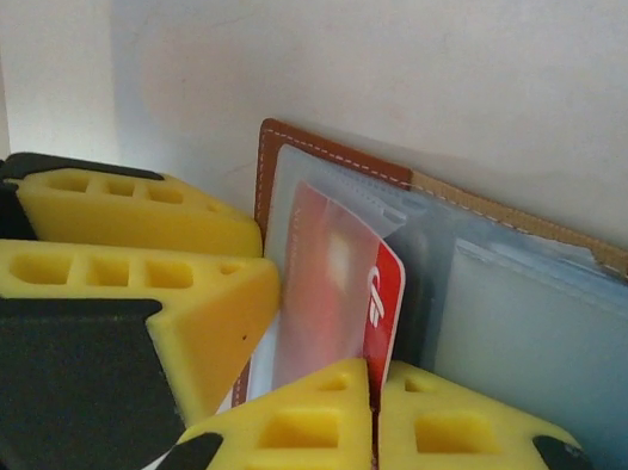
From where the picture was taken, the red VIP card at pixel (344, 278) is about 10.4 cm away.
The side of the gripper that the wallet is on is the right.
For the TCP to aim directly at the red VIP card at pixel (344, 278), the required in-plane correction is 0.7 cm to the left and 1.3 cm up.
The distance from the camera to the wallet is 6.9 cm.
